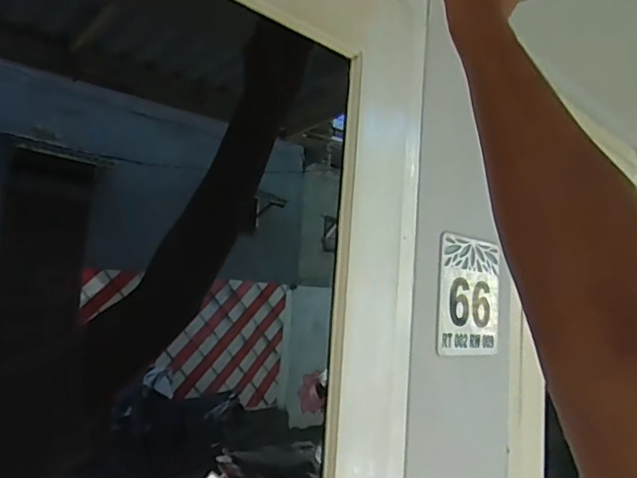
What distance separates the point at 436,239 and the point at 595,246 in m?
0.359

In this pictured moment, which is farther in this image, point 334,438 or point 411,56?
point 411,56

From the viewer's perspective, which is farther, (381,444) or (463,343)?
(463,343)

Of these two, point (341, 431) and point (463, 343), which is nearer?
point (341, 431)

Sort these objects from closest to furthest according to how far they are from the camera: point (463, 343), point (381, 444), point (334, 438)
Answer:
1. point (334, 438)
2. point (381, 444)
3. point (463, 343)

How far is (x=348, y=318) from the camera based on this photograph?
54.2 centimetres

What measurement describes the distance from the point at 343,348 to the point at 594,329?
26.6 centimetres

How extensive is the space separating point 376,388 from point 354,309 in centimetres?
9.0

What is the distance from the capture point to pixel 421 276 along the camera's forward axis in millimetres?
658

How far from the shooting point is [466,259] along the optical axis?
0.718 m

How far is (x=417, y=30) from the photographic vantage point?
64.9 centimetres

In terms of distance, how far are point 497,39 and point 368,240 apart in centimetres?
22.2

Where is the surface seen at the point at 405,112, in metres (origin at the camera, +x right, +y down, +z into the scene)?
(0.096, -0.141, 0.621)

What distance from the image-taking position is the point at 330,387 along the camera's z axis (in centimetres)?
53.6

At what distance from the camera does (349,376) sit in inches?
21.38

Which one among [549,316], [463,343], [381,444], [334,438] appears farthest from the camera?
[463,343]

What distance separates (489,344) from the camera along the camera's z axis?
0.745 meters

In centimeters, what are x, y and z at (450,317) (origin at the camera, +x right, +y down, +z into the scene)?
(16.2, 9.6, 69.4)

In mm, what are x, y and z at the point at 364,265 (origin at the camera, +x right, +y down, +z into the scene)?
(45, 26, 557)

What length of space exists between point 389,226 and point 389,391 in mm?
175

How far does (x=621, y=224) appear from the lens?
0.319 metres

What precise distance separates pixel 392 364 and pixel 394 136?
0.245 meters

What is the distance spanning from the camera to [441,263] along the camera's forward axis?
0.687 m
